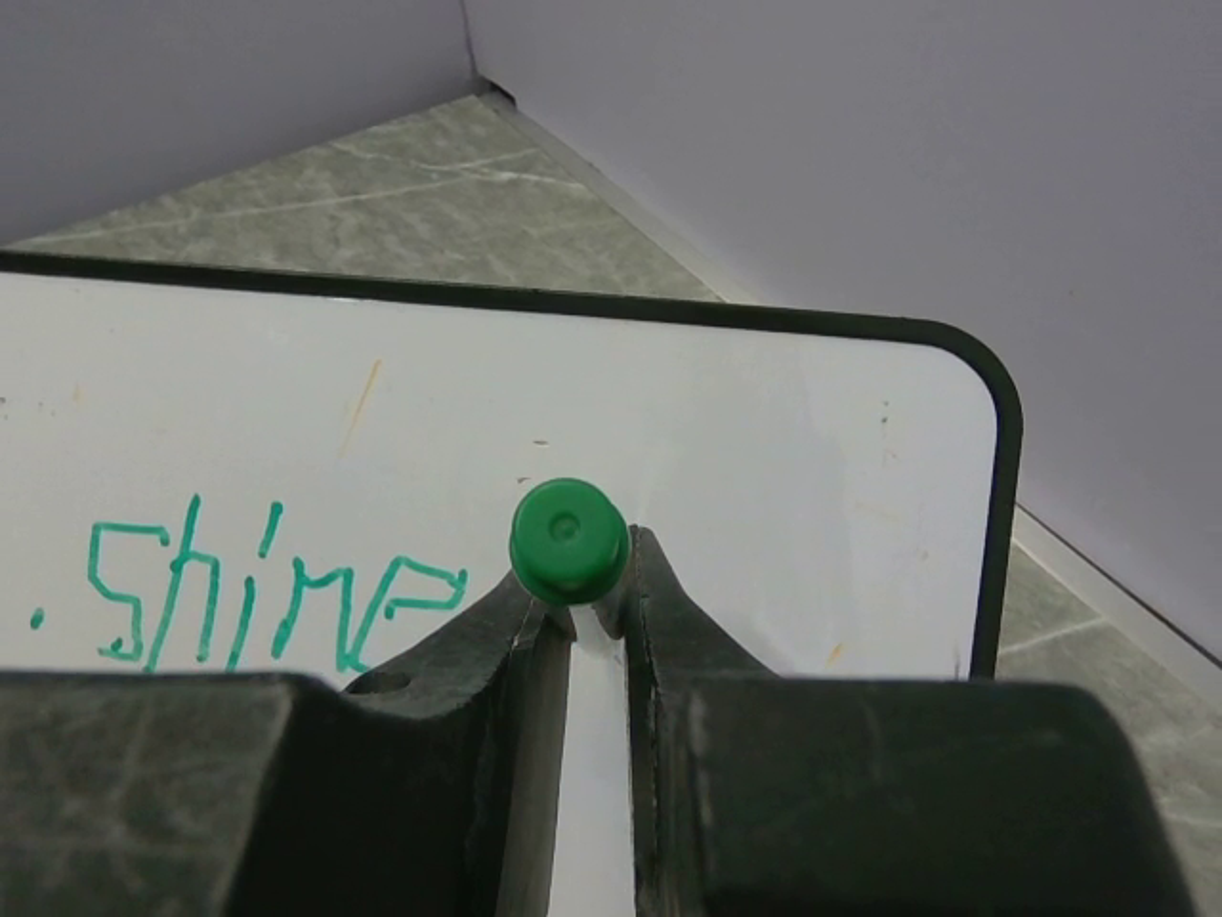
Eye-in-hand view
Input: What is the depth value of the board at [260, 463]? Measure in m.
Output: 0.195 m.
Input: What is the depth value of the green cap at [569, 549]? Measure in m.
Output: 0.096 m.
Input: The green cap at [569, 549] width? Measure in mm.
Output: 15 mm.
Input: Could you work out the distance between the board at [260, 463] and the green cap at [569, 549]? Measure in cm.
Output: 13.3 cm.
